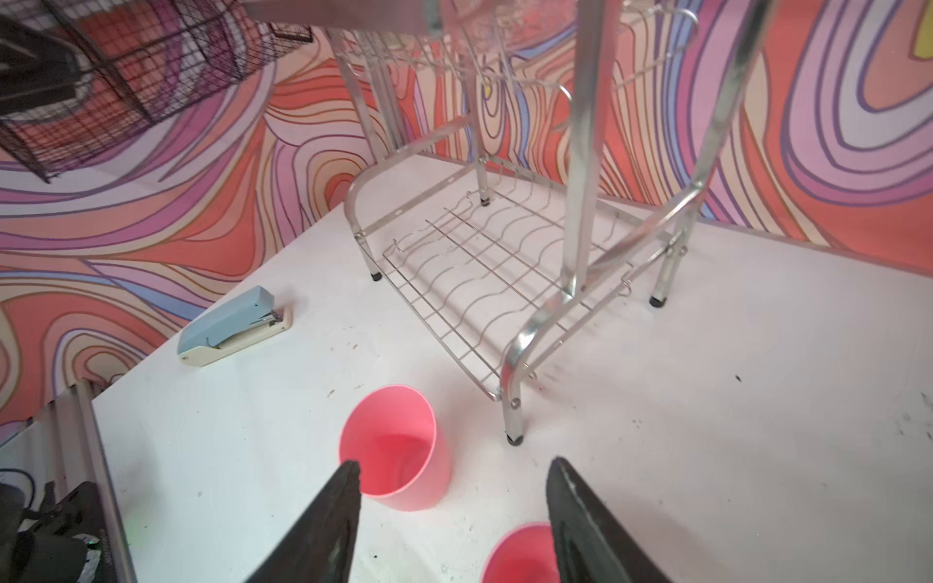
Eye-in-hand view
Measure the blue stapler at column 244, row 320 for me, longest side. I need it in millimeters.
142
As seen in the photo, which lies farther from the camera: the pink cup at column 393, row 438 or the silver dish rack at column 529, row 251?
silver dish rack
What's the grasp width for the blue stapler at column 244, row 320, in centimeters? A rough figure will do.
7
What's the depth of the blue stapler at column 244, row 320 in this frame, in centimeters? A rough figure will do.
46
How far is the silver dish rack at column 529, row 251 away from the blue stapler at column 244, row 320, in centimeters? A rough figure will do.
42
